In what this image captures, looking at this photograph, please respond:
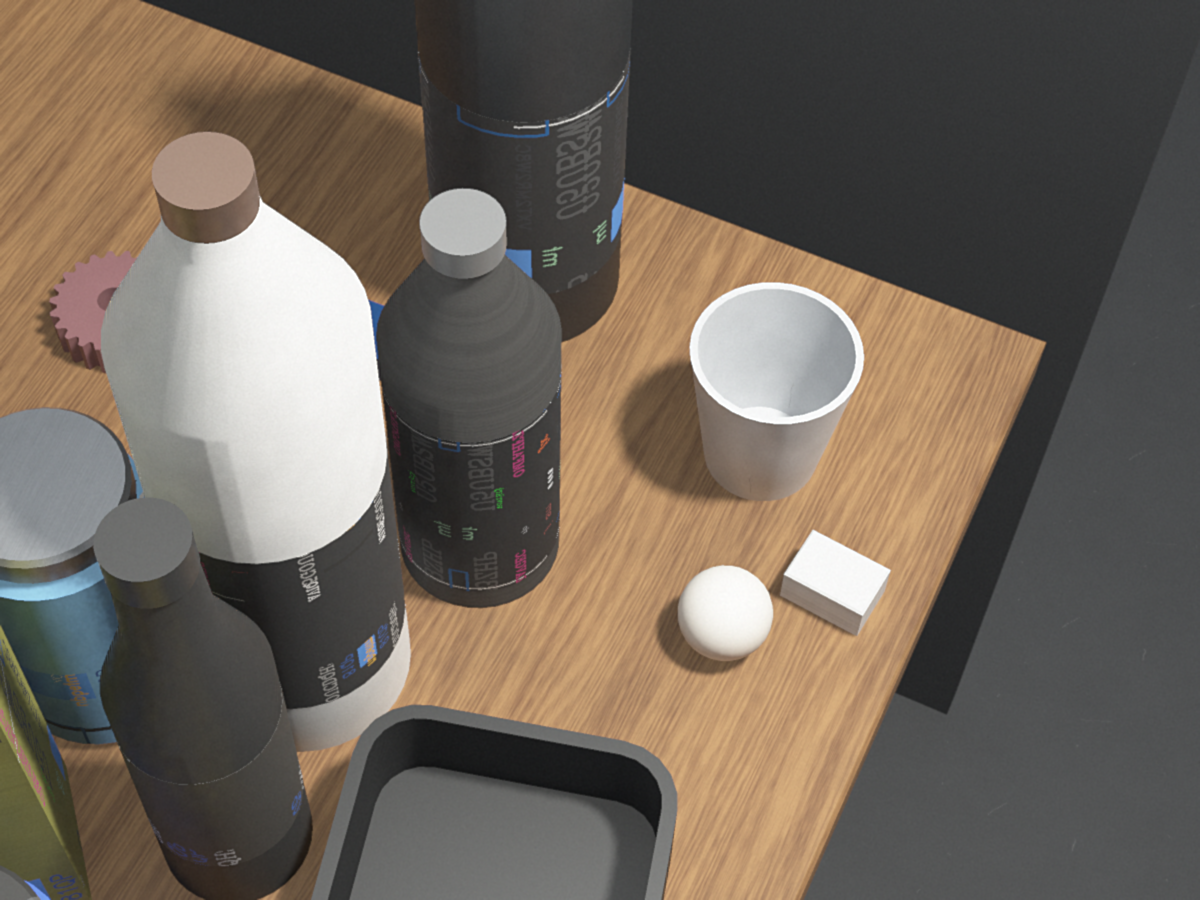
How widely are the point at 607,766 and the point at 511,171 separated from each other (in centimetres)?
24.8

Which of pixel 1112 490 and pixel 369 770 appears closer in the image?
pixel 369 770

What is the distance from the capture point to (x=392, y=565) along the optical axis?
784mm

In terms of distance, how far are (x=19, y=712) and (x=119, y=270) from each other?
11.32 inches

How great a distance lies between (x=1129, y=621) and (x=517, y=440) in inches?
42.71

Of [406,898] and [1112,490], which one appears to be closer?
[406,898]

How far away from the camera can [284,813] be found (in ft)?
2.53

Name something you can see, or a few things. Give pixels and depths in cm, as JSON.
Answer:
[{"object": "block", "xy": [834, 582], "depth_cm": 87.0}, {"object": "bottle", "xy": [198, 713], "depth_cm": 68.2}]

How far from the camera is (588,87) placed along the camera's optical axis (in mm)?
824

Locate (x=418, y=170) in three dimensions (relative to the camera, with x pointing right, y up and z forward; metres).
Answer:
(-0.090, 0.138, 1.016)

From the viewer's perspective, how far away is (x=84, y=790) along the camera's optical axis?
0.83 m

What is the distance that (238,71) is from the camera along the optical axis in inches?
41.30

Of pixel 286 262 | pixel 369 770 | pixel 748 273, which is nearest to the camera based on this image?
pixel 286 262

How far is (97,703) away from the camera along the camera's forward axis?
0.81 meters

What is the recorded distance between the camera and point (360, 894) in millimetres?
808

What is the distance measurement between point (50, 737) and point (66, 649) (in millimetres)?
56

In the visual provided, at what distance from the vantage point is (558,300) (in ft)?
3.06

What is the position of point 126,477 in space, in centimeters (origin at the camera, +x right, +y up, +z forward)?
(-17.1, -1.0, 74.2)
